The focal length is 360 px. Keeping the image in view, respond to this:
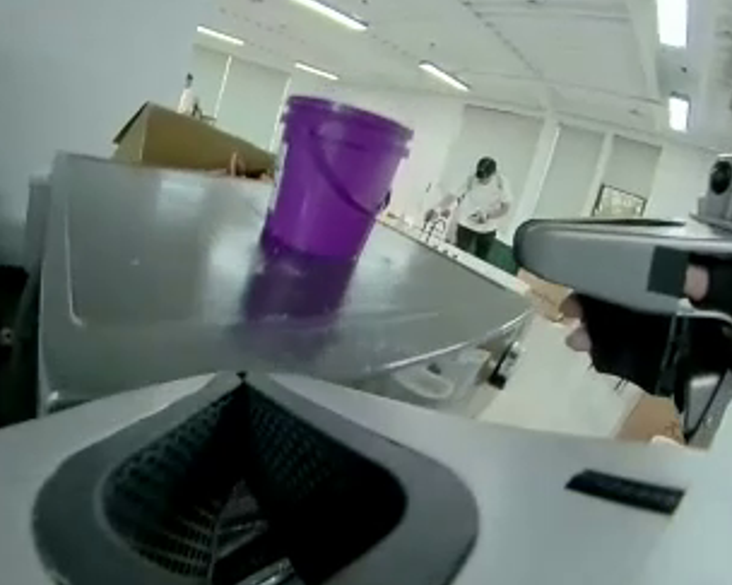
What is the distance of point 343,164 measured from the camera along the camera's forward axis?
1.254 feet

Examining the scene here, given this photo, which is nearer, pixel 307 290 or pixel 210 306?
pixel 210 306

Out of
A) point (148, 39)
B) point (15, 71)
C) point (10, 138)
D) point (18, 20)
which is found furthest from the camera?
point (148, 39)

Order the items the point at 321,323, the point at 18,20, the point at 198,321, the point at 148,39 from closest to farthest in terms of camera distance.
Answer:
the point at 198,321 → the point at 321,323 → the point at 18,20 → the point at 148,39

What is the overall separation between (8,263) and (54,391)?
66.13 inches

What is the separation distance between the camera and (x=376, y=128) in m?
0.37

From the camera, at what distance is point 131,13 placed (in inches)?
35.69

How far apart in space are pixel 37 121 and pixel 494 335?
158.5 cm

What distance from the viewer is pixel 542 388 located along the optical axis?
3.00m

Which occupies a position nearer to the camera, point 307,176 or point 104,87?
point 307,176

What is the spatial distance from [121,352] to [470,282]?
1.608 ft

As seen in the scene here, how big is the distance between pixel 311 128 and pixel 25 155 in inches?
55.51

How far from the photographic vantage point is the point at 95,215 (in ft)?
0.95

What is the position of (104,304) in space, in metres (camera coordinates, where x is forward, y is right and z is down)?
(0.196, -0.164, 0.017)

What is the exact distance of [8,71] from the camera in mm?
686

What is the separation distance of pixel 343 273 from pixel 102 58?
1.39 metres

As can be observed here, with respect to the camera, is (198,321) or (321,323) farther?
(321,323)

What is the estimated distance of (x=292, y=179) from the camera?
0.40 metres

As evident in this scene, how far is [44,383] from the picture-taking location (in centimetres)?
13.1

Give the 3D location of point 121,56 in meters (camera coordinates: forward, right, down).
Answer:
(0.986, -0.927, -0.916)

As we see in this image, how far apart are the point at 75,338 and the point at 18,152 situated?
4.838 ft

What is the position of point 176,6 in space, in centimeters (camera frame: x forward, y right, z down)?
(102.8, -71.3, -117.2)

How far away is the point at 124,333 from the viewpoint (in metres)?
0.19
